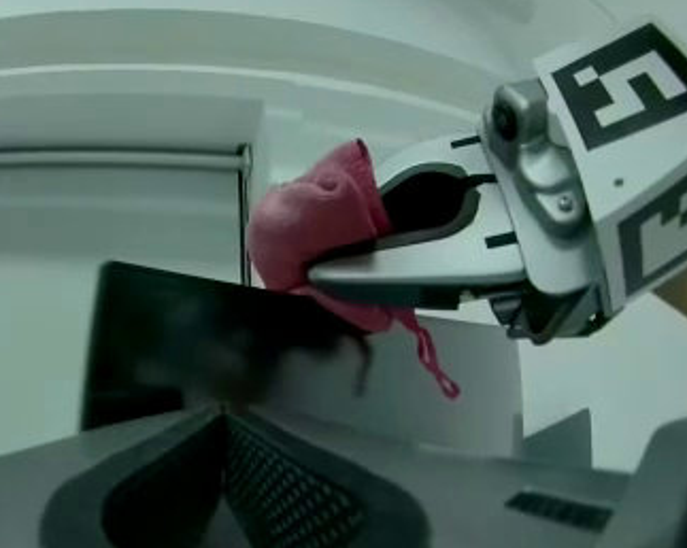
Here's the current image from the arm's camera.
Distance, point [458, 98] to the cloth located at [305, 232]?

About 44.5 in

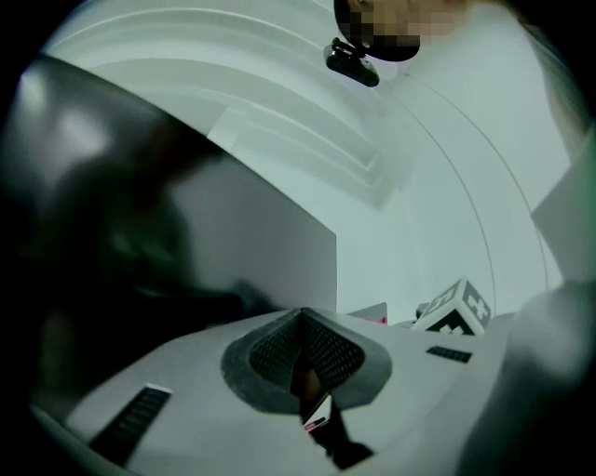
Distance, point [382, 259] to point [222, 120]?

About 38.3 in

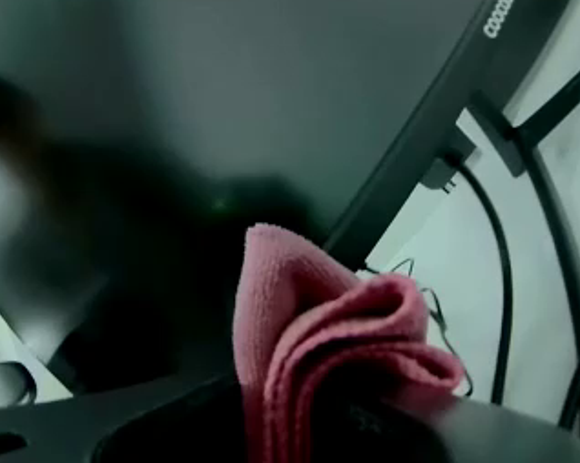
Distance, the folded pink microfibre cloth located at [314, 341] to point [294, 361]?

About 0.3 in

